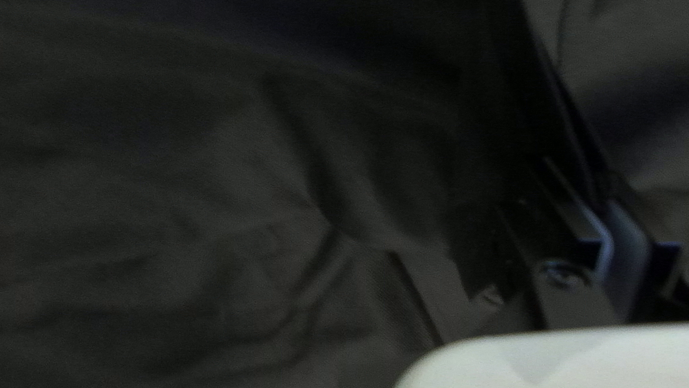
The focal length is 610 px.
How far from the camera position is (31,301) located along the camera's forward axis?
24.3 cm

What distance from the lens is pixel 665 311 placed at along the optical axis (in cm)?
11.6

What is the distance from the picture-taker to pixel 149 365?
25.1cm

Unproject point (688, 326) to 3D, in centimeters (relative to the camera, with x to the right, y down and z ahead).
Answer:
(4.4, 1.7, 8.2)

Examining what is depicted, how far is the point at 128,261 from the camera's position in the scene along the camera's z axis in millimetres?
238

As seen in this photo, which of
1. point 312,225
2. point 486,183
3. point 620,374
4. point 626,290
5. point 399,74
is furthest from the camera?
point 312,225

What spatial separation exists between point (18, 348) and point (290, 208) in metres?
0.135

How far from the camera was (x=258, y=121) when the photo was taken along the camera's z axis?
209 millimetres

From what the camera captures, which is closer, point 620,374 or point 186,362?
point 620,374

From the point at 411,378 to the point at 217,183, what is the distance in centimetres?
15.5

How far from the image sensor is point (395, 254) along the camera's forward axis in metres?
0.231

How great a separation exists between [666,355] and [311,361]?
0.596 ft

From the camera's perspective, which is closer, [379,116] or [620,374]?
[620,374]

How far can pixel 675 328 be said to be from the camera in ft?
0.267

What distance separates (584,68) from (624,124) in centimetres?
2.5

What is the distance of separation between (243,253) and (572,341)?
0.171 m

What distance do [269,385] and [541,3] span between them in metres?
0.172

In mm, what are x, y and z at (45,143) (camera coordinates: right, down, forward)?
(-106, -18, 211)

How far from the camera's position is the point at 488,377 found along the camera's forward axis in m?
0.073

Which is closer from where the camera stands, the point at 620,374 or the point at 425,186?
the point at 620,374

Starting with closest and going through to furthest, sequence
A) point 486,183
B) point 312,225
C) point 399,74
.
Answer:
1. point 486,183
2. point 399,74
3. point 312,225

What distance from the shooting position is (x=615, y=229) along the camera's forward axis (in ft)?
0.424

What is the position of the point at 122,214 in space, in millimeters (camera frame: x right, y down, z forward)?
(-83, 7, 223)
